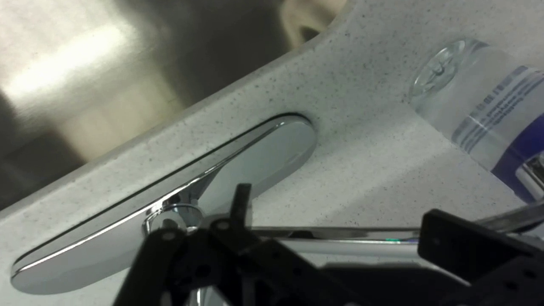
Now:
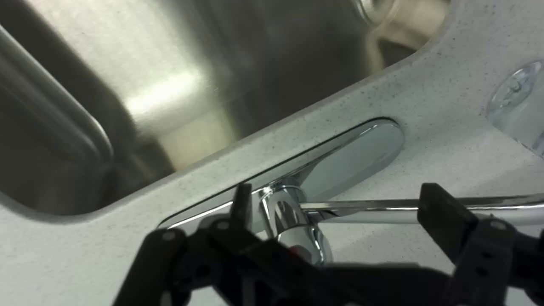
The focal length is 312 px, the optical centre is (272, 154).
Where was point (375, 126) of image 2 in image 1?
[280, 124]
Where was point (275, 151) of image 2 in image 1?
[155, 164]
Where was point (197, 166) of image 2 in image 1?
[47, 192]
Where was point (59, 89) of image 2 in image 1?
out of view
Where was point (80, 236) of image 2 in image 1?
out of view
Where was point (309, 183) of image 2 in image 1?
[207, 196]
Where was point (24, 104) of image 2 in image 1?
out of view
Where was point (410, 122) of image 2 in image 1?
[323, 116]
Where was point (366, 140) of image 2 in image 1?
[270, 142]
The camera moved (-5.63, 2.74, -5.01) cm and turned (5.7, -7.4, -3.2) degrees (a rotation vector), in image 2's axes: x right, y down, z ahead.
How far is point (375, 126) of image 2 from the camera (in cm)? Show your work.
Match in image 1: (280, 124)
Lens distortion: small
Corrected for the turn = (280, 124) rotated by (-5.7, 7.4, 3.2) degrees = (321, 157)
Parallax in x = 321 - 375 = -54 px
Pixels from centre = 321 - 272 = 49 px
Depth = (focal length · move right - pixels from centre · move ahead) / parallax = (312 · (-5.63) - 49 · (-5.01)) / (-54) = (-1756.56 - (-245.49)) / (-54) = -1511.07 / (-54) = 28.0 cm
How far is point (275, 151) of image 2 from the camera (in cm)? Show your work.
Match in image 1: (155, 164)
Lens distortion: small
Corrected for the turn = (155, 164) rotated by (-5.7, 7.4, 3.2) degrees = (197, 189)
Parallax in x = 197 - 275 = -78 px
Pixels from centre = 197 - 272 = -75 px
Depth = (focal length · move right - pixels from centre · move ahead) / parallax = (312 · (-5.63) - (-75) · (-5.01)) / (-78) = (-1756.56 - 375.75) / (-78) = -2132.31 / (-78) = 27.3 cm
